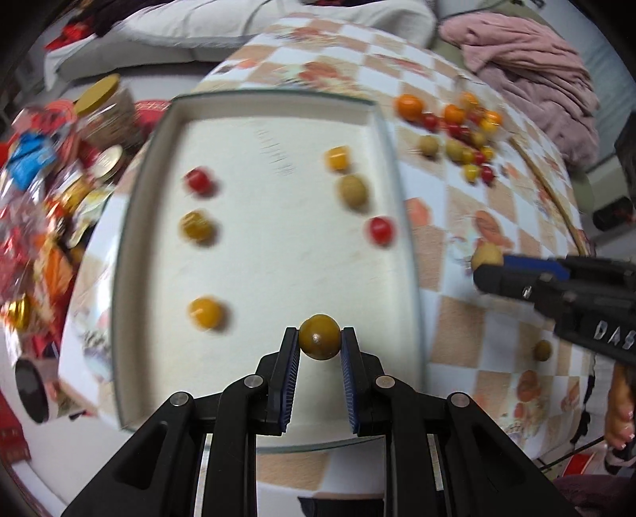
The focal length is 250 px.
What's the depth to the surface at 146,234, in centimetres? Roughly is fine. 16 centimetres.
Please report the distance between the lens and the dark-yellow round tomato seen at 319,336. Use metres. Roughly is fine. 0.11 metres.
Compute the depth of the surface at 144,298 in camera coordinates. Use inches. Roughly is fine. 6 inches.
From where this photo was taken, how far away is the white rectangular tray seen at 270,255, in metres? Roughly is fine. 0.18 metres.
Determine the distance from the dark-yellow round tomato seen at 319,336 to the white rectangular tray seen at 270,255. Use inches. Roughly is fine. 3 inches.
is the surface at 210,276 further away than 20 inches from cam No.
